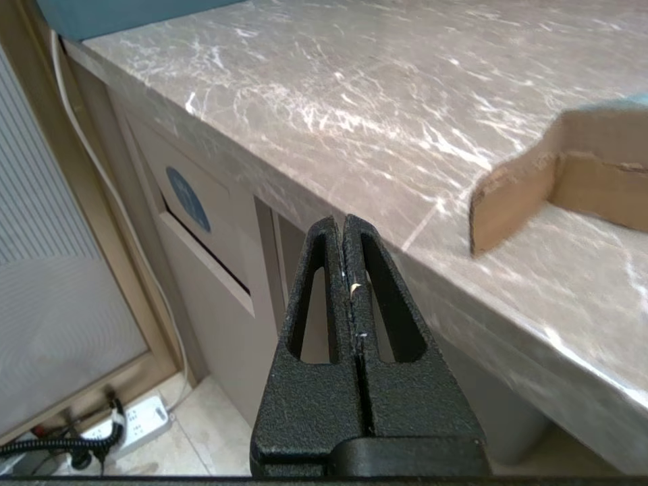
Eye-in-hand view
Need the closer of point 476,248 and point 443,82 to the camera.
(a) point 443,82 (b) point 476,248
b
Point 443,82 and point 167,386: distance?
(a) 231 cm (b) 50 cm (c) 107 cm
c
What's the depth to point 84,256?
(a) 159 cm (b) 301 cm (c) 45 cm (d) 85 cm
d
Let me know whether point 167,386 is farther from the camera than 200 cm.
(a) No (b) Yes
a
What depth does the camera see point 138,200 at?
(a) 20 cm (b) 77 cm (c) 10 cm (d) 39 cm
b
